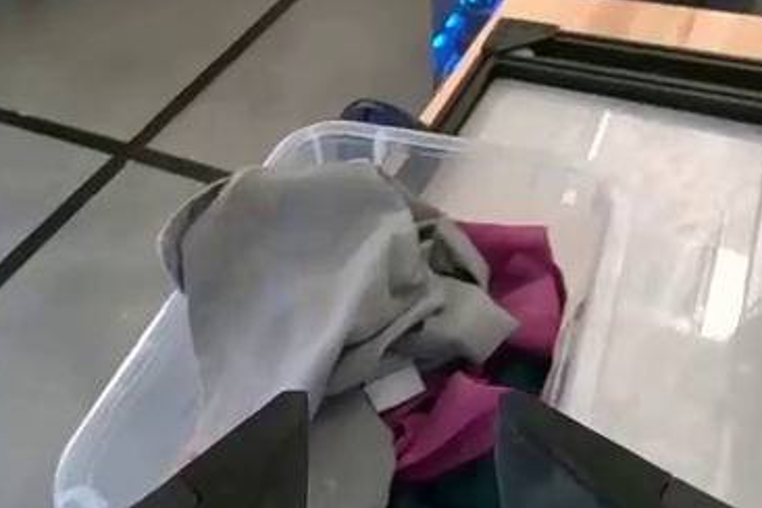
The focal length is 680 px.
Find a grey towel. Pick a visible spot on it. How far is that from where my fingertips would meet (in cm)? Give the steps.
Where the fingertips would meet: at (411, 425), depth ≈ 11.0 cm
Grey towel: at (327, 271), depth ≈ 29.9 cm
Ahead = object depth - fingertip depth = 29.9 - 11.0 = 18.9 cm
Right of the fingertips ≈ -1.9 cm
Down from the fingertips ≈ -3.5 cm
Distance = sqrt(ahead^2 + right^2 + down^2) = sqrt(18.9^2 + (-1.9)^2 + (-3.5)^2) = 19.3 cm
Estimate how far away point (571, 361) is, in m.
0.28
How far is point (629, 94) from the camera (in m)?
0.61
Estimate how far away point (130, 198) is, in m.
2.04
